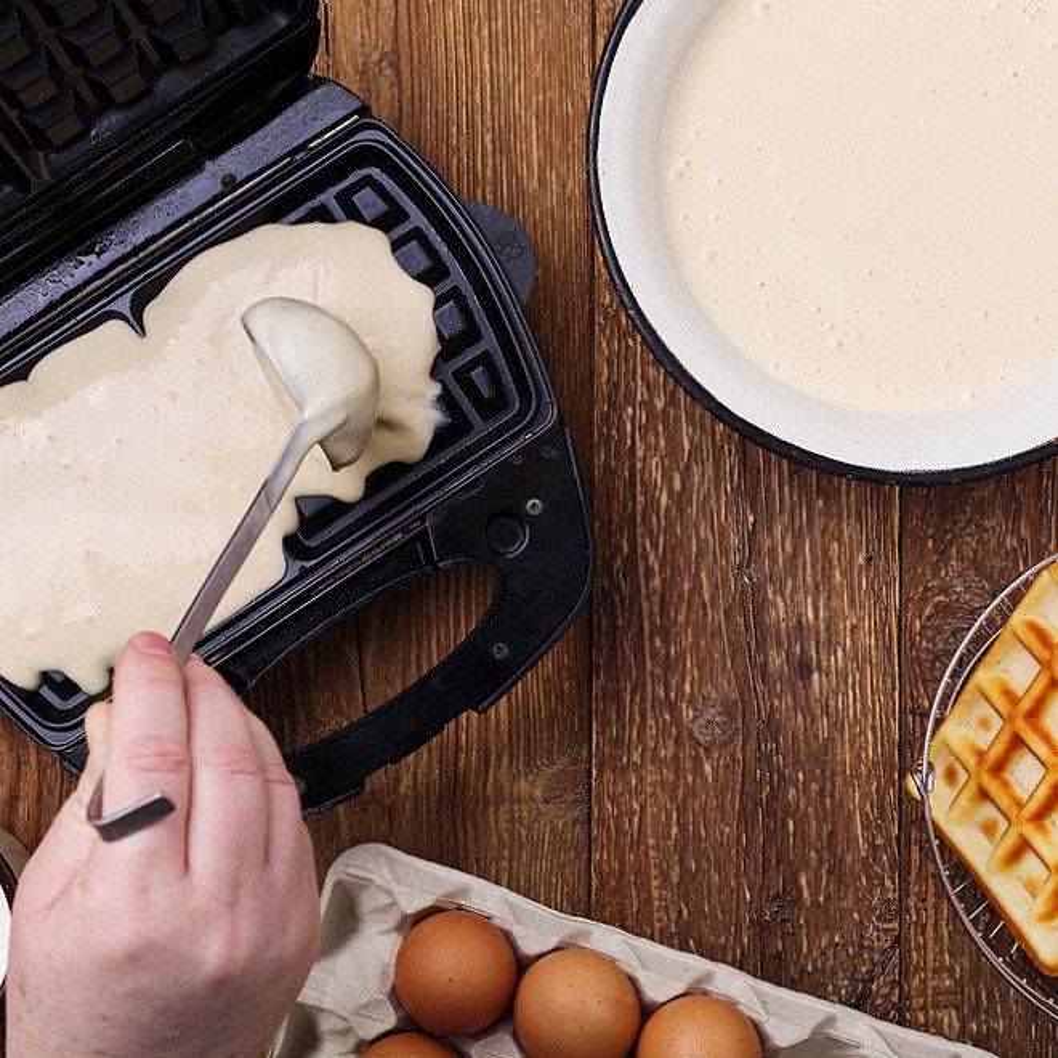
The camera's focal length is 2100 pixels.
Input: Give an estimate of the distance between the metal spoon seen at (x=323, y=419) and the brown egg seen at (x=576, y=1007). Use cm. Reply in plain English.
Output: Around 22.4cm, point to point.
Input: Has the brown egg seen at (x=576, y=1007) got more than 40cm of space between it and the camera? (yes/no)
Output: Yes.
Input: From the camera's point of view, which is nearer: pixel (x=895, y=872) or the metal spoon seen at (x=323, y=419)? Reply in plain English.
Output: I'd say the metal spoon seen at (x=323, y=419).
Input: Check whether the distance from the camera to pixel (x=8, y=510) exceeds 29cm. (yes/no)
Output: Yes.
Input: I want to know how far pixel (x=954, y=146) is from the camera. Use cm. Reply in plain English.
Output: It's about 71.7cm away.
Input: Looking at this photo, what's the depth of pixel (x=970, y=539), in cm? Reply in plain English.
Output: It's roughly 77.7cm from the lens.
